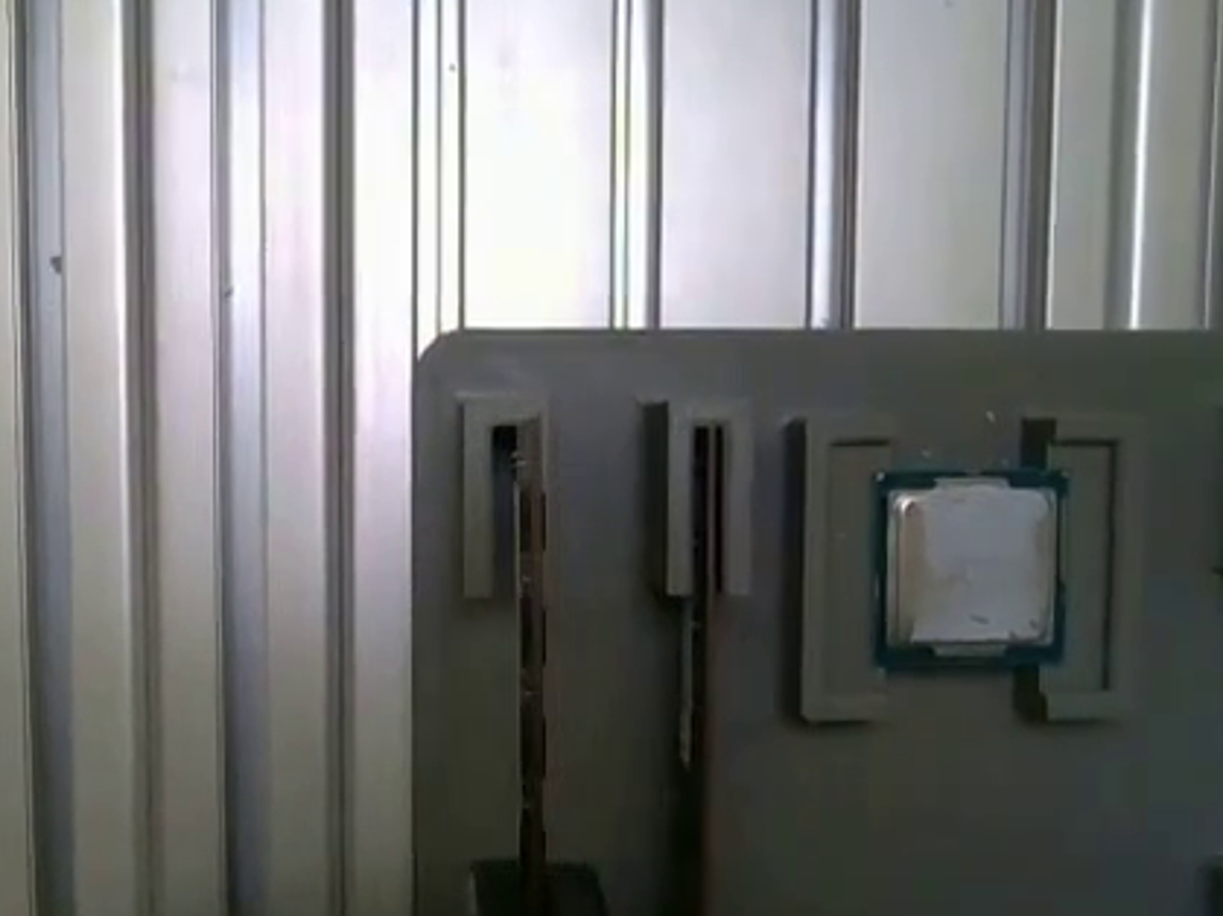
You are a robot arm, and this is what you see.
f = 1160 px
Q1. What's the square processor chip's width?
A1. 0.034m

